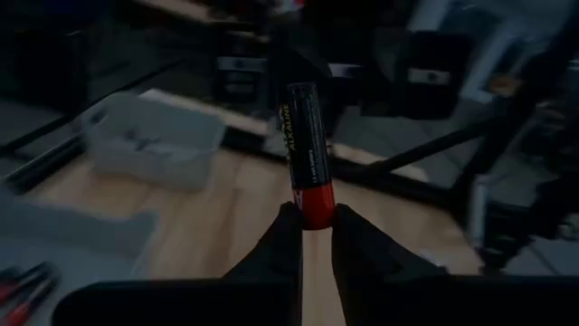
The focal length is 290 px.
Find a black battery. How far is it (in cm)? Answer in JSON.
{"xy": [306, 136], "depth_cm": 10.4}
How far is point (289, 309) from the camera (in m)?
0.044
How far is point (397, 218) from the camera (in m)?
0.578
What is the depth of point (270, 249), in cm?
6.9
